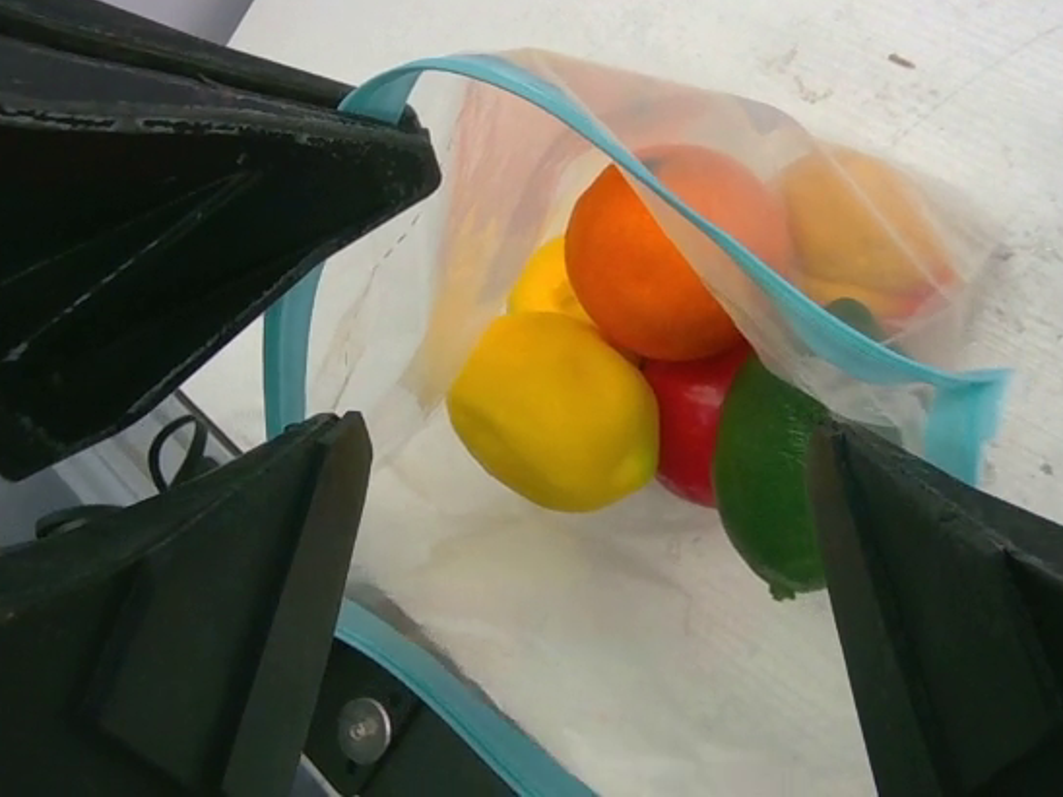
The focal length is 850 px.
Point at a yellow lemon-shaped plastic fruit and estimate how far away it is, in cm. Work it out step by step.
Position in the image: (553, 410)
Opposite edges: (472, 355), (652, 476)
Size in pixels = sqrt((652 - 472)^2 + (476 - 355)^2) = 217 px
Actual size: about 7.3 cm
Distance = focal length * actual size / size in pixels = 850 * 7.3 / 217 = 28.6 cm
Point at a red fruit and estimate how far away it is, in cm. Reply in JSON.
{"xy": [689, 384], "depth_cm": 28.3}
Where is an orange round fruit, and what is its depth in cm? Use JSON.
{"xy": [650, 303], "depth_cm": 26.5}
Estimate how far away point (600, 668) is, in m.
0.37
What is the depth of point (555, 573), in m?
0.39
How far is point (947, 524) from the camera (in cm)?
9.3
